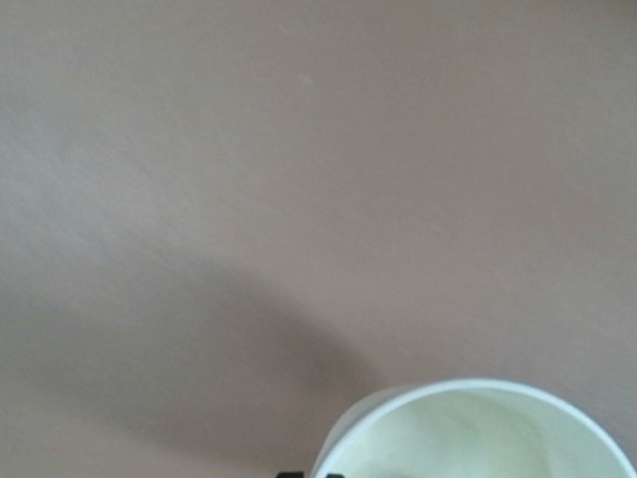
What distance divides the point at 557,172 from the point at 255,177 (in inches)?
4.93

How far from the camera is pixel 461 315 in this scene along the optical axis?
9.96 inches

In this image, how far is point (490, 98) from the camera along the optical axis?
260mm

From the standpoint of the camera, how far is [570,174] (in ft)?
0.852

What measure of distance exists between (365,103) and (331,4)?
0.138 ft

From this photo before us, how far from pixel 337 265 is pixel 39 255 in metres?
0.117

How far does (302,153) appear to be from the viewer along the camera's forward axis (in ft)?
0.837

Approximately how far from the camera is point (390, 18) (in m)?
0.261

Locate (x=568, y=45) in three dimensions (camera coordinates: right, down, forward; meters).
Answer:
(0.105, -0.081, 0.264)

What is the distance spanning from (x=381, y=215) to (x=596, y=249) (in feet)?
0.304

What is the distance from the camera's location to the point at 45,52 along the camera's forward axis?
254mm

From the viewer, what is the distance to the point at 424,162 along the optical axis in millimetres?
257

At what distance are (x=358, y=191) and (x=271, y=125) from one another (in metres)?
0.043

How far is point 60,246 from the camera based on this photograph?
0.814 ft

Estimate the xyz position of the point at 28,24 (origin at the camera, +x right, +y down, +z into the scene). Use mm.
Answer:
(-112, -82, 254)

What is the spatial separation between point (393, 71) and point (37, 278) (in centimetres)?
16.4

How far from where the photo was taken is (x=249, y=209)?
9.94 inches

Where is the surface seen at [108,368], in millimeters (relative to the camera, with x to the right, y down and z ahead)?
(-83, 51, 245)
